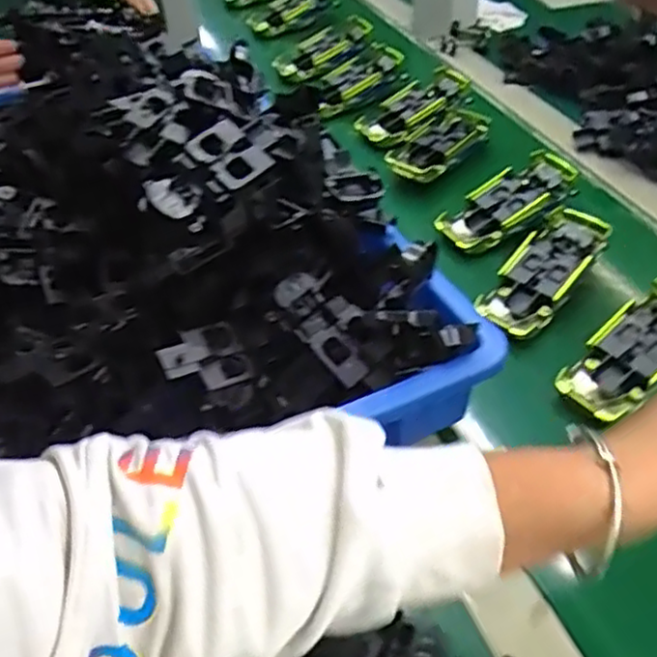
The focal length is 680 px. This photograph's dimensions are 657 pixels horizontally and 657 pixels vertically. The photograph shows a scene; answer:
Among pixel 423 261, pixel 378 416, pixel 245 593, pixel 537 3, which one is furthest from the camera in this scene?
pixel 537 3

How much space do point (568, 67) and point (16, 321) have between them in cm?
65.9

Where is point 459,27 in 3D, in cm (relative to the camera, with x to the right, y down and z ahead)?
(18.5, -42.5, 96.4)

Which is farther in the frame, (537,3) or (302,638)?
(537,3)

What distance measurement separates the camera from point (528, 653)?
361 mm

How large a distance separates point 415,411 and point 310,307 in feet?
0.303

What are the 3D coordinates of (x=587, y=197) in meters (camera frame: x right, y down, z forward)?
(0.256, -0.129, 0.676)

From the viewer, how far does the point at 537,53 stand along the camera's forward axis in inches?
33.78

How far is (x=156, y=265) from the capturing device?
0.439 m

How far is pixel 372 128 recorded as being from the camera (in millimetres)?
766

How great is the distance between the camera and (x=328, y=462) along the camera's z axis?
0.279 meters

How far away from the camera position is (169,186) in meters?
0.411

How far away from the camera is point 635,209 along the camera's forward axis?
0.671m

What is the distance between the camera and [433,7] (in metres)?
0.930

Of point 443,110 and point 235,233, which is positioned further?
point 443,110

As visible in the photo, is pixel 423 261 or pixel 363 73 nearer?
pixel 423 261

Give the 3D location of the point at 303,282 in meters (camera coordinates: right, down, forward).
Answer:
(-0.015, -0.029, 0.429)

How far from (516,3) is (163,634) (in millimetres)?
1070

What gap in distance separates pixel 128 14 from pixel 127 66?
0.558 m

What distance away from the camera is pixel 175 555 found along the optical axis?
0.246m

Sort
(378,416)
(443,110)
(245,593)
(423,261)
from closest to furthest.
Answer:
(245,593)
(378,416)
(423,261)
(443,110)

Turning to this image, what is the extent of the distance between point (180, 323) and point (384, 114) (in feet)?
1.427

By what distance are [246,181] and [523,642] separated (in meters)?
0.305
